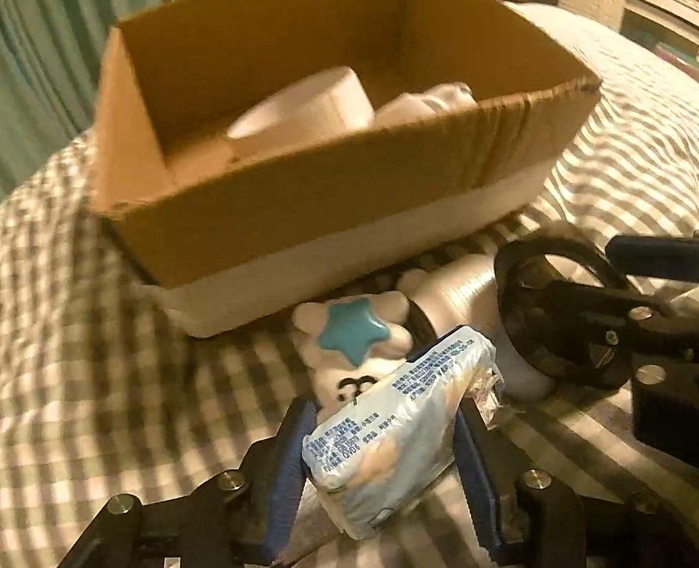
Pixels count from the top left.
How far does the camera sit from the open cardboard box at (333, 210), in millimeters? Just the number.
129
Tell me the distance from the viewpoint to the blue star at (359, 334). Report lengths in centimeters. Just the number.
15.7
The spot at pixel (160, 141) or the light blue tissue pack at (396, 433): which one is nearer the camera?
light blue tissue pack at (396, 433)
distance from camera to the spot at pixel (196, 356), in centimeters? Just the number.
18.7
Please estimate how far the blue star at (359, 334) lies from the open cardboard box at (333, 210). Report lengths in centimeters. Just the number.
5.5
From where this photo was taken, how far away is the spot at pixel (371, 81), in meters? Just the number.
0.283
